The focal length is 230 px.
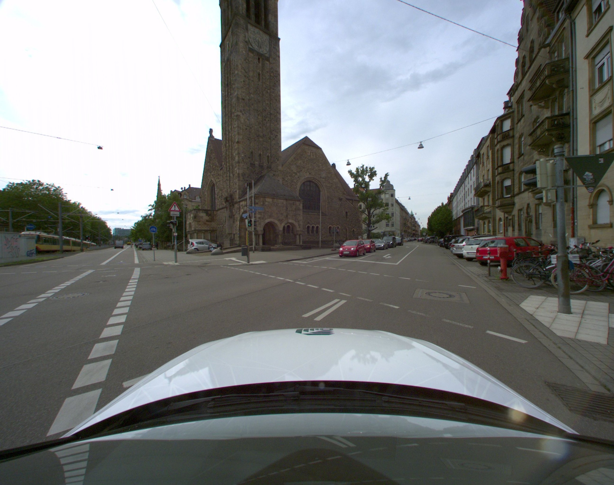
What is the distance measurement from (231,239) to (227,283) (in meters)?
26.7

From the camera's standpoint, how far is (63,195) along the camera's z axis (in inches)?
2929

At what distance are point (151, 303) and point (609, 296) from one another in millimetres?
10804

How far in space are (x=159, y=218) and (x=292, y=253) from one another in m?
40.4

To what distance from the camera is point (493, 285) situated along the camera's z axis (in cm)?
714

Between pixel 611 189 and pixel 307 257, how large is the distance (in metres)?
18.0

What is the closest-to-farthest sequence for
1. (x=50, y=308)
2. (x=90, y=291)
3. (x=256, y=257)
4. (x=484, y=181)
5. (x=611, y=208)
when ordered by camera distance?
1. (x=50, y=308)
2. (x=90, y=291)
3. (x=611, y=208)
4. (x=256, y=257)
5. (x=484, y=181)

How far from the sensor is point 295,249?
29283mm

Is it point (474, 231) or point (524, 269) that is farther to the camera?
point (474, 231)

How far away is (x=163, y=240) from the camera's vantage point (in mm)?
47070

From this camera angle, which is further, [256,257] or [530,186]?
[256,257]

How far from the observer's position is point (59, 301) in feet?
19.5

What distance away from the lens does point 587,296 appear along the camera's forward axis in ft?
17.8

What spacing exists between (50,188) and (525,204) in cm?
11273

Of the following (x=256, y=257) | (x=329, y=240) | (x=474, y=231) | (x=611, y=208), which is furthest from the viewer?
(x=474, y=231)

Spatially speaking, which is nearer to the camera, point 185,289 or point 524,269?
point 185,289

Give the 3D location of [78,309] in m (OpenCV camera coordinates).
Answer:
(-5.17, 1.50, 5.11)

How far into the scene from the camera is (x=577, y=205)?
14116 mm

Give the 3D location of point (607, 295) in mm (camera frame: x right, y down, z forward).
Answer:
(6984, 1256, 5420)

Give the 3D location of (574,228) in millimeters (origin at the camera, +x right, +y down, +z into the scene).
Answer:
(16587, -792, 14473)

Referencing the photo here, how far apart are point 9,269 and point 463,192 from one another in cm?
7734

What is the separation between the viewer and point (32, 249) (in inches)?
723

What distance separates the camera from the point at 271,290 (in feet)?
22.4
